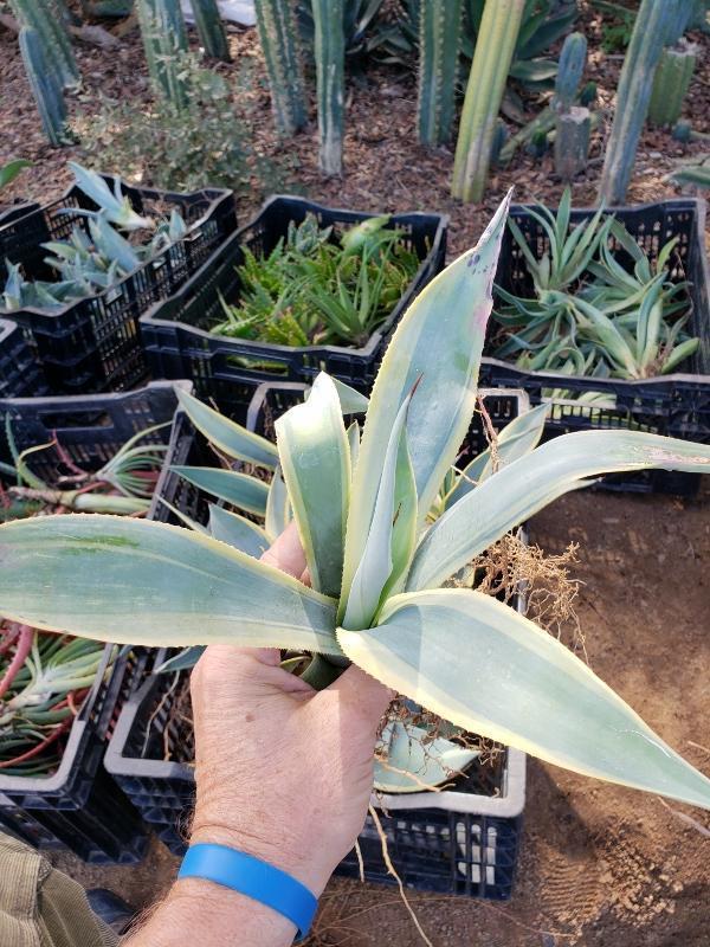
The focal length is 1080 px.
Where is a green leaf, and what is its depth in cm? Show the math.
Location: (438, 393)
Edge pixels: (346, 596), (509, 194)
Size in the image = √((509 - 346)² + (596 - 194)²) = 434 px
Actual size ≈ 22.9 cm
Depth = focal length × actual size / size in the image = 1080 × 22.9 / 434 = 57.0 cm
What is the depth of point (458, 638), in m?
0.48
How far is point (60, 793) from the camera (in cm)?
70.0
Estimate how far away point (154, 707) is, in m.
0.74
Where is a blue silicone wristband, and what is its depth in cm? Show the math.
Location: (252, 881)
Edge pixels: (187, 850), (315, 912)
Size in the image = √((315 - 187)² + (912 - 850)²) = 142 px
Actual size ≈ 6.8 cm
Depth = focal length × actual size / size in the image = 1080 × 6.8 / 142 = 51.7 cm
